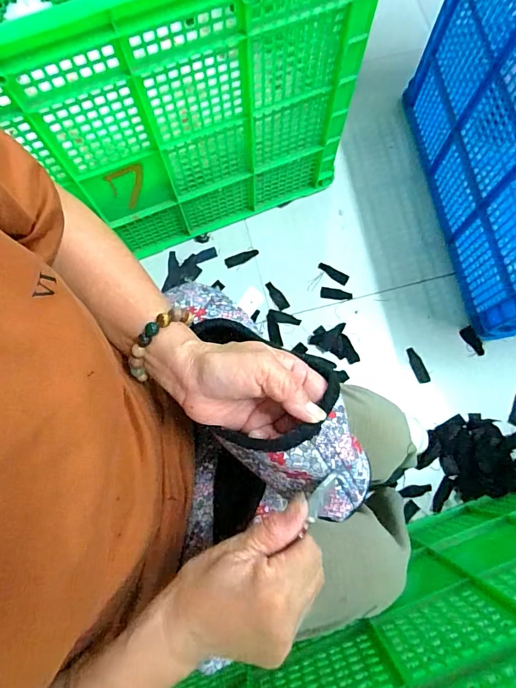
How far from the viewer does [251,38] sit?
54.0cm

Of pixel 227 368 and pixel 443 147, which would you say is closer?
pixel 227 368

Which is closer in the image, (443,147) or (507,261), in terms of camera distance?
(507,261)

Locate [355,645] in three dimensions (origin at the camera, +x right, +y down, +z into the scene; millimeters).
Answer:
(115, 358, 492)

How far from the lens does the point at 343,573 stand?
38.7 centimetres

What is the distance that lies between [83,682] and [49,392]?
0.619 feet

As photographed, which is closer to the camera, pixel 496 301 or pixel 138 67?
pixel 138 67

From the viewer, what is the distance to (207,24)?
0.506m

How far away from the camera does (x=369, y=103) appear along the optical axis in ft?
3.336

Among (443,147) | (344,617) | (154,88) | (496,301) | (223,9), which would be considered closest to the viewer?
(344,617)

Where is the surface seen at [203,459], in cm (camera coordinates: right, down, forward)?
(-5.1, 11.0, 39.2)

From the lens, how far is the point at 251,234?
3.111ft

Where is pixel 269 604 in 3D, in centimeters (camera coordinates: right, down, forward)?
(0.7, 15.1, 24.0)

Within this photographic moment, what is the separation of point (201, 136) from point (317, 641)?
29.46 inches

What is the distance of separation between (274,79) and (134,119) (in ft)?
0.723

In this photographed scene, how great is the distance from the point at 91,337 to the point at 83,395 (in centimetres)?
3.2

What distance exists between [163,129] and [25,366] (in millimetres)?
552

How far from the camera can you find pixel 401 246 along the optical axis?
3.130 ft

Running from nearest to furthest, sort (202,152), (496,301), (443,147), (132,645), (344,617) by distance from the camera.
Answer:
(132,645) → (344,617) → (202,152) → (496,301) → (443,147)

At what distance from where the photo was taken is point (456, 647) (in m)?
0.425

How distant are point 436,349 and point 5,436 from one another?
0.875 meters

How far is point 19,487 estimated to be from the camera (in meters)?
0.203

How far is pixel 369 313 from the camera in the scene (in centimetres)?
92.2
